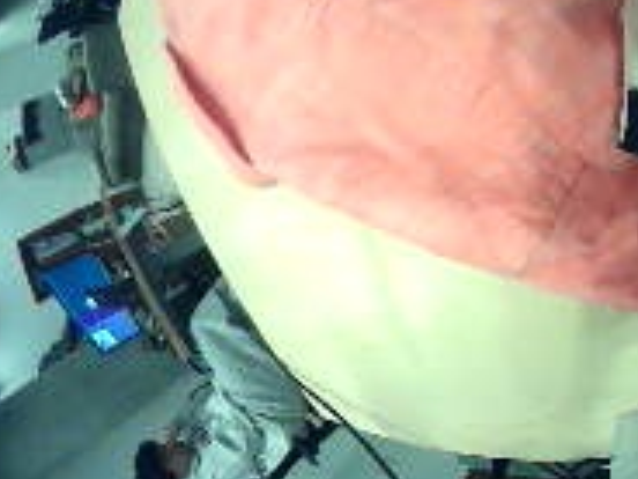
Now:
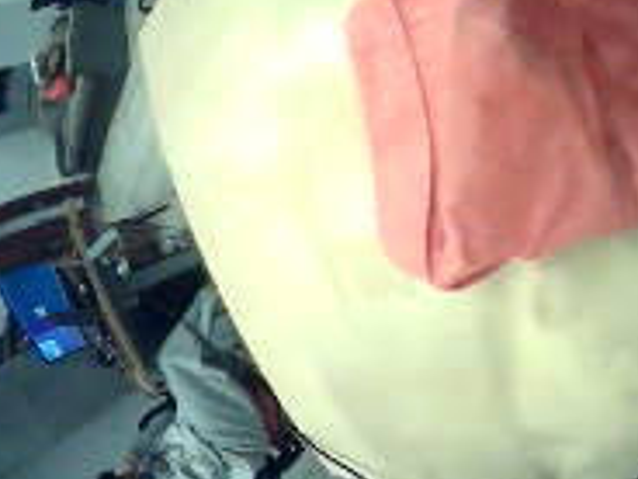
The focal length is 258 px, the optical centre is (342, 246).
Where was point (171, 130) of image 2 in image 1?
[140, 70]
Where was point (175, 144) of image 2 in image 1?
[143, 79]
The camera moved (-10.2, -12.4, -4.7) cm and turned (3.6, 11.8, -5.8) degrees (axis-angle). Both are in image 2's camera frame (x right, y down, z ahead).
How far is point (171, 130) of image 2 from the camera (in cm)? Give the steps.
Same point in image 1: (140, 70)
Lens distortion: too large to triangulate
Depth ≈ 25.8 cm
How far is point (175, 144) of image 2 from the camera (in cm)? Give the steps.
Same point in image 1: (143, 79)
Lens distortion: too large to triangulate
Depth ≈ 26.2 cm
